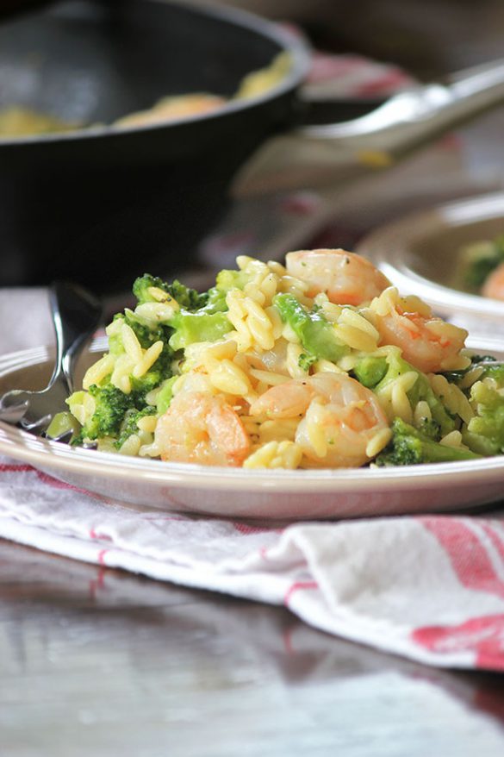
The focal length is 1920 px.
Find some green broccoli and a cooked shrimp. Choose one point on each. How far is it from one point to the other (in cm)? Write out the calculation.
Green broccoli: pixel (418, 448), depth ≈ 71.8 cm
Cooked shrimp: pixel (327, 418), depth ≈ 71.6 cm
Difference across the image ≈ 3.6 cm
Depth difference = 71.8 - 71.6 = 0.2 cm
Straight-line distance = √(difference across the image² + depth difference²) = √(3.6² + 0.2²) = 3.6 cm
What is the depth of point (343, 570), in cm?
66.8
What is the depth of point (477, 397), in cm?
75.8
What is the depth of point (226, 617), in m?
0.68
